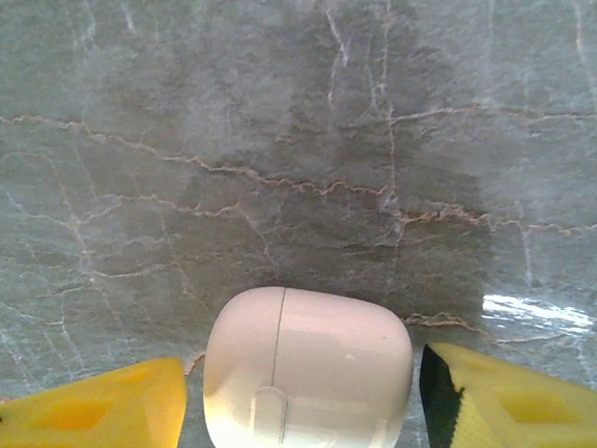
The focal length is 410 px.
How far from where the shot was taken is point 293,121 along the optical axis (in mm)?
83

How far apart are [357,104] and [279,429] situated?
0.07m

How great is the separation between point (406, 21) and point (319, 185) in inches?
1.40

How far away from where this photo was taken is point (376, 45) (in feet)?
0.25

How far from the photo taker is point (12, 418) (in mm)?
65

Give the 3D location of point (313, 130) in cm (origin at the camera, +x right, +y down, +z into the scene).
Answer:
(0.3, -1.9, 8.4)

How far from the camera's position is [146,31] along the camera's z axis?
0.260ft

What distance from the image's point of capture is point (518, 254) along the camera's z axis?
0.09 m

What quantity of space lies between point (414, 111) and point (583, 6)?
0.03 meters

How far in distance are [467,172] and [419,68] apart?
23mm

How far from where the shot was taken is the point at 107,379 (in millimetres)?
77

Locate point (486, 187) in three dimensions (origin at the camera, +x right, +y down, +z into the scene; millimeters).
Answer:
(39, -8, 85)

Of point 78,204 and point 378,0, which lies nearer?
point 378,0

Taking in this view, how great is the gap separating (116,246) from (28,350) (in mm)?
45

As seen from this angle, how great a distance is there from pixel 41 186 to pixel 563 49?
0.370 feet

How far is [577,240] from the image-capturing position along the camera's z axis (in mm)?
87

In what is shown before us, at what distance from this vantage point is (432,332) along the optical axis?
9.9 centimetres

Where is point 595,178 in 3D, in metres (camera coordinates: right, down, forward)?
(0.060, -0.009, 0.082)

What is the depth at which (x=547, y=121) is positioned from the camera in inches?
3.11
